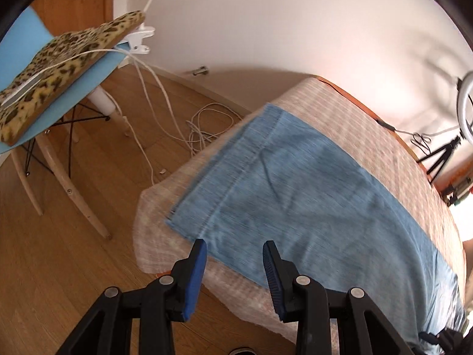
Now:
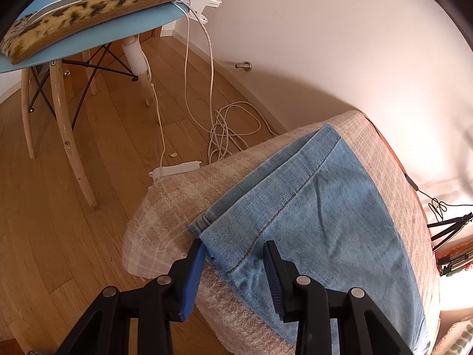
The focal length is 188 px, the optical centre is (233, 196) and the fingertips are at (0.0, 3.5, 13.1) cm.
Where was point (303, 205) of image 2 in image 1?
[250, 177]
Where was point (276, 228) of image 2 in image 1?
[230, 200]
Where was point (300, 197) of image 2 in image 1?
[247, 171]
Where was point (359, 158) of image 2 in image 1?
[311, 121]
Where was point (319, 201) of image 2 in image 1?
[266, 169]
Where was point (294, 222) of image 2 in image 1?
[244, 192]
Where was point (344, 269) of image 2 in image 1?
[303, 218]
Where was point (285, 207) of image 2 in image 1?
[234, 183]
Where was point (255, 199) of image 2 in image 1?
[207, 184]
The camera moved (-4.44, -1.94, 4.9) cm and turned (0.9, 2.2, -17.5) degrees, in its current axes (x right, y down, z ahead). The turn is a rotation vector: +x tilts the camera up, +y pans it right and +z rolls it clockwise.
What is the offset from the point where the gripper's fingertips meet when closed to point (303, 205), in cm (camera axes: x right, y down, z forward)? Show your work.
In image 1: (250, 177)
Lens distortion: small
Without the rotation = (250, 177) rotated by (-0.9, -2.2, 17.5) degrees = (247, 185)
Parallax in x = 247 − 303 = -56 px
Pixels from centre = 247 − 233 = 14 px
Depth = (focal length × move right − pixels from centre × move ahead) ÷ parallax = (188 × (-4.44) − 14 × 4.9) ÷ (-56) = (-834.72 − 68.6) ÷ (-56) = -903.32 ÷ (-56) = 16.1 cm
Right of the camera ≈ 6.3 cm
Down from the camera ≈ 0.8 cm
Offset = (right, down, depth) − fingertips = (6.3, 0.8, 16.1) − (0.0, 3.5, 13.1) = (6.3, -2.7, 3.0) cm
Would the fingertips close on that exact spot? no
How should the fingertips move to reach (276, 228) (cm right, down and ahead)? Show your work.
In image 1: (230, 200)
Lens distortion: small
Without the rotation = (230, 200) rotated by (-0.9, -2.2, 17.5) degrees = (221, 201)
Parallax in x = 221 − 276 = -55 px
Pixels from centre = 221 − 233 = -12 px
Depth = (focal length × move right − pixels from centre × move ahead) ÷ parallax = (188 × (-4.44) − (-12) × 4.9) ÷ (-55) = (-834.72 − (-58.8)) ÷ (-55) = -775.92 ÷ (-55) = 14.1 cm
Right of the camera ≈ 3.4 cm
Down from the camera ≈ 2.5 cm
Offset = (right, down, depth) − fingertips = (3.4, 2.5, 14.1) − (0.0, 3.5, 13.1) = (3.4, -1.0, 1.0) cm
Would the fingertips close on that exact spot? maybe
